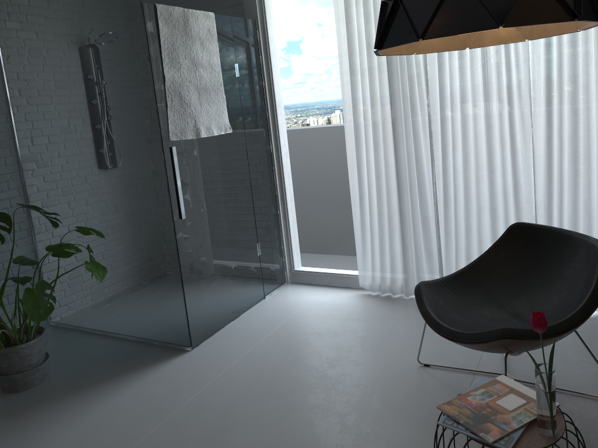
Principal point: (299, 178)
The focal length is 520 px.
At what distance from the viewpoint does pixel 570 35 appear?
289 centimetres

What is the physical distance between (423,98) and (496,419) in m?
2.22

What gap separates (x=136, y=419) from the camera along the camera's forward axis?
2537mm

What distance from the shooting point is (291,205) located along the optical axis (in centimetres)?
416

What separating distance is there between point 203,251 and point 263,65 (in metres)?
1.52

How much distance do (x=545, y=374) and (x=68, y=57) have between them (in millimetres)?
3123

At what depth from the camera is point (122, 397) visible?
275cm

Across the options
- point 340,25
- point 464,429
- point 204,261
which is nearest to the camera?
point 464,429

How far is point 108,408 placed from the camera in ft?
8.75

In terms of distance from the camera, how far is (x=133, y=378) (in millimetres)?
2940

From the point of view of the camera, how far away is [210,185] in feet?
11.1

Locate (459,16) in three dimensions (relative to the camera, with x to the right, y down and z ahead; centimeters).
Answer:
(37, -37, 119)

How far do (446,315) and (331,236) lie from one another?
1571mm

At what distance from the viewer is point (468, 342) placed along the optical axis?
7.24 ft

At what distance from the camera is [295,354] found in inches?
119

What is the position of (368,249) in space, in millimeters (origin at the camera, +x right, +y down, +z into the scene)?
(510, 527, 3771)

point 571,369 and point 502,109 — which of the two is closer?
point 571,369

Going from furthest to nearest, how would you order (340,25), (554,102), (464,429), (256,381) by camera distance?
1. (340,25)
2. (554,102)
3. (256,381)
4. (464,429)

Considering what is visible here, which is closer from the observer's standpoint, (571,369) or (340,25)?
(571,369)

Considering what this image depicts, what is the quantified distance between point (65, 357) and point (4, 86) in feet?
6.31

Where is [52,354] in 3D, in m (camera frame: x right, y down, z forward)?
(-1.61, 1.15, 3.37)

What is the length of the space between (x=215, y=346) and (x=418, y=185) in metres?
1.67

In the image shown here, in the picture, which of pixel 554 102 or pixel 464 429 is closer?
pixel 464 429
